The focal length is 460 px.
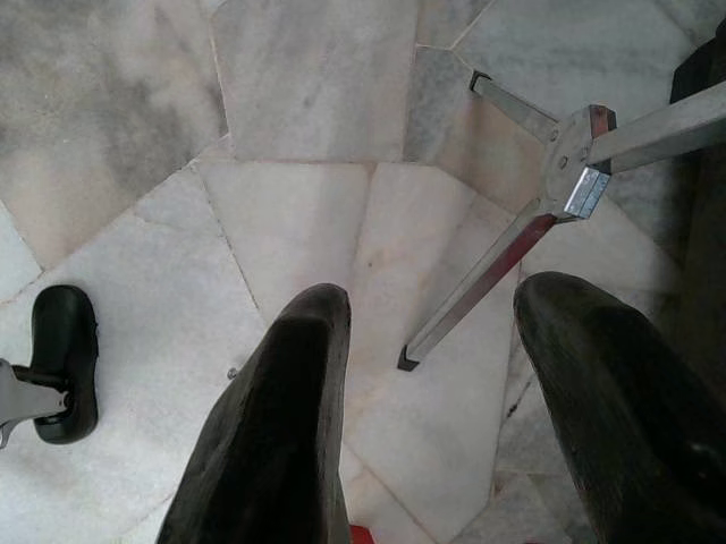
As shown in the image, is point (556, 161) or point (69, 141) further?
point (69, 141)

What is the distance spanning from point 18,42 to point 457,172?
0.593 meters

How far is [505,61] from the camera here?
660 millimetres

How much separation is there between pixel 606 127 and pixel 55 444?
2.310 ft

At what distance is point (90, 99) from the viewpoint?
58.8 centimetres

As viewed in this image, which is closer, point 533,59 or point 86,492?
point 86,492

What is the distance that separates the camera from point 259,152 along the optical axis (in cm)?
61.5

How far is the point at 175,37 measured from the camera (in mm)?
600

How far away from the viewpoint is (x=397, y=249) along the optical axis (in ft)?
2.106

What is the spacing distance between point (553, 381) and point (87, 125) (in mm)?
670

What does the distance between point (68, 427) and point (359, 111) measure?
54.5 cm

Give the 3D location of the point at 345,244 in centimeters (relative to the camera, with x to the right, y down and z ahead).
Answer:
(-2.7, -3.5, 63.2)

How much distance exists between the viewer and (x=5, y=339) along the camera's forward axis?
579 mm

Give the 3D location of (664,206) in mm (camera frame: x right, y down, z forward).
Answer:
(462, -97, 706)

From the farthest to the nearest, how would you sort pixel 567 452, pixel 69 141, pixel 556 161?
pixel 69 141 > pixel 556 161 > pixel 567 452

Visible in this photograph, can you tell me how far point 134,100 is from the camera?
594 mm

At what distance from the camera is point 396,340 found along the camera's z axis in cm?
64.3

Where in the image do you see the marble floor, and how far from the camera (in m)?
(307, 217), 0.625 m
